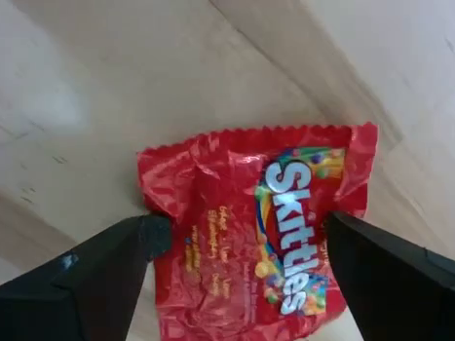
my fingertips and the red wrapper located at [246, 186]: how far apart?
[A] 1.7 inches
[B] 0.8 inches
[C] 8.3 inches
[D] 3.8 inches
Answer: [B]
